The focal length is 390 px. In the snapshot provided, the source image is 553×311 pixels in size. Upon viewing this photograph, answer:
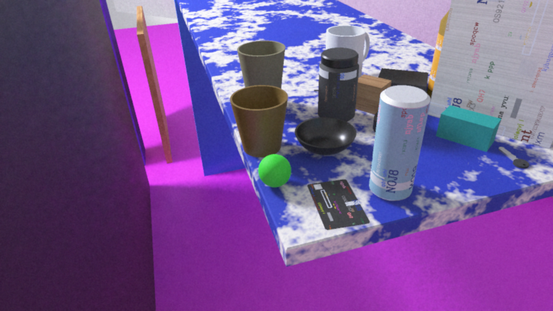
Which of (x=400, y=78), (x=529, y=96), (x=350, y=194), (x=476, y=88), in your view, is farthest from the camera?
(x=400, y=78)

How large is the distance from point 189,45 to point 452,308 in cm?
147.4

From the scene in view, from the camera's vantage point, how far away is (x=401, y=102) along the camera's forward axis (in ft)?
1.338

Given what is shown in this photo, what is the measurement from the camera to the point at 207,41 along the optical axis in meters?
1.046

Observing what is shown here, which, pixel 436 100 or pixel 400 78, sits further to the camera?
pixel 400 78

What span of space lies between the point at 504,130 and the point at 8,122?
698mm

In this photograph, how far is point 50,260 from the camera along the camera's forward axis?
0.547m

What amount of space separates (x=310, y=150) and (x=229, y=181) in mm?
1531

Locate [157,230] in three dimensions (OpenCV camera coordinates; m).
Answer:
(-0.541, 0.340, 1.758)

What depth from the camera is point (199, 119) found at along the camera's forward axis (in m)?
1.903

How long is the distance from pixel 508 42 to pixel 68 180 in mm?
742

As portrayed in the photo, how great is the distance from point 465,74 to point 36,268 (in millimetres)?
660

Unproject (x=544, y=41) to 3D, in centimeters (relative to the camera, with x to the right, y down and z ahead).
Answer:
(35.1, -14.9, 50.8)

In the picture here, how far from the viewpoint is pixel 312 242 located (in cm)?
42.9

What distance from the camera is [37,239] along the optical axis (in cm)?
51.9

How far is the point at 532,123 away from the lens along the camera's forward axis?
22.09 inches

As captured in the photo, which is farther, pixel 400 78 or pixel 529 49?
pixel 400 78

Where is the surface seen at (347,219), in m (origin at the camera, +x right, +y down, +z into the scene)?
(0.083, 0.075, 0.455)

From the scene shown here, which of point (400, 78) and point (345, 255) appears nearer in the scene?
point (400, 78)

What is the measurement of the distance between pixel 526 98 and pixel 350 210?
12.44 inches

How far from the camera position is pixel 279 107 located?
1.724ft

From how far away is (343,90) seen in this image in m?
0.607

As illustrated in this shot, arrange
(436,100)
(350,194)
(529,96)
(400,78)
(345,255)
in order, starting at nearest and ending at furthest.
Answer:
(350,194) < (529,96) < (436,100) < (400,78) < (345,255)
